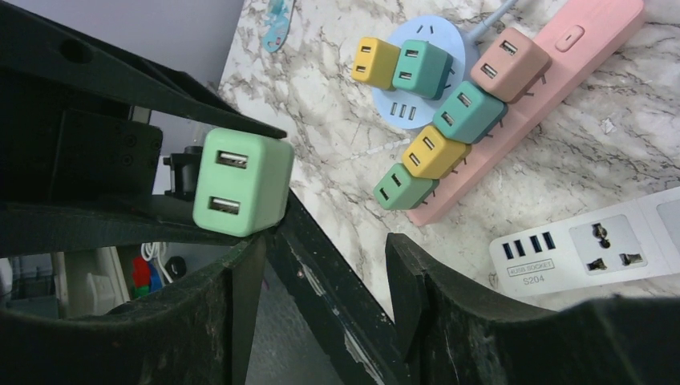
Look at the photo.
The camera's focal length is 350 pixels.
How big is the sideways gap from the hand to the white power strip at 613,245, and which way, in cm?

My estimate is 18.4 cm right.

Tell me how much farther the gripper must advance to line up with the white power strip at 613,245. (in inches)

Approx. 1.4 in.

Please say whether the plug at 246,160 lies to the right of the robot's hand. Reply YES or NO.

NO.

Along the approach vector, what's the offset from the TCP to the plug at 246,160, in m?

About 0.013 m along the axis.

